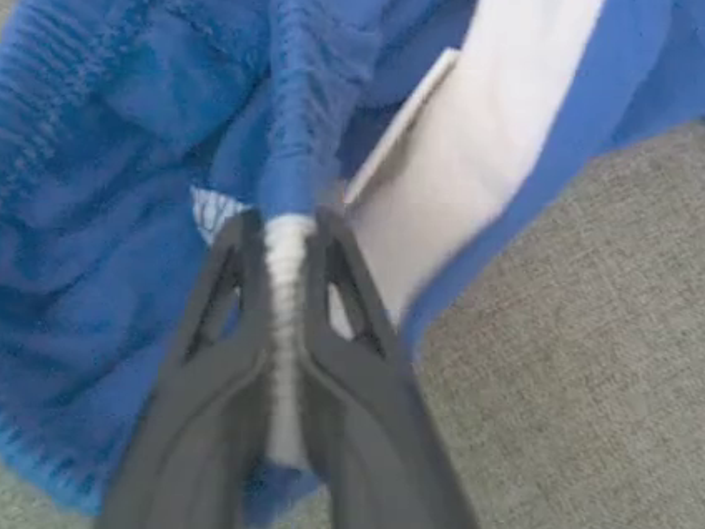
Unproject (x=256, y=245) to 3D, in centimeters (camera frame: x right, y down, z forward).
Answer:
(-1.1, -0.2, 9.5)

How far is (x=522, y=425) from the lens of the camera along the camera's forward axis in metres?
0.16

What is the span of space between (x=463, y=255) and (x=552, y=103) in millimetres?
27

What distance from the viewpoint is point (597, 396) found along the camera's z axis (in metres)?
0.17

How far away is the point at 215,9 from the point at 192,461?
8.3 centimetres

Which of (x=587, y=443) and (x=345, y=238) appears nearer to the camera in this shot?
(x=345, y=238)

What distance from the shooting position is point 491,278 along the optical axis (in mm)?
164

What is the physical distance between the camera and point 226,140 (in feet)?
0.44

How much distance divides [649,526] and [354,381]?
0.357ft

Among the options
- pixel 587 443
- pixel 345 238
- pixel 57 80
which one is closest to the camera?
pixel 345 238

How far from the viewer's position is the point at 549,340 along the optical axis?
0.16 meters

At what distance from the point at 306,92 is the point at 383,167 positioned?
24 mm

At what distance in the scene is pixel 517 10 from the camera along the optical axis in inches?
4.82

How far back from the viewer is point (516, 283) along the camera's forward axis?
0.17 m

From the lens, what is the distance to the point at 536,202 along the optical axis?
0.13 m

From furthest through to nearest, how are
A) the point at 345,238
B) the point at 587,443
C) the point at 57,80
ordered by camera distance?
the point at 587,443, the point at 57,80, the point at 345,238

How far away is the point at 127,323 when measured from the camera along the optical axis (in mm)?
132

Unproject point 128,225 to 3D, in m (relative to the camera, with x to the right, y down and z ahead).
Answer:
(-0.037, -0.007, 0.135)

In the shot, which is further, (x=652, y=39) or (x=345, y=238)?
(x=652, y=39)

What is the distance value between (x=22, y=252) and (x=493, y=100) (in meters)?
0.08

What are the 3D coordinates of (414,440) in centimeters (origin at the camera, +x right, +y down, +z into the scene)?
(0.5, 1.5, 7.3)

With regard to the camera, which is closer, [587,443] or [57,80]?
[57,80]

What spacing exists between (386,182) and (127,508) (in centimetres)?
7.2
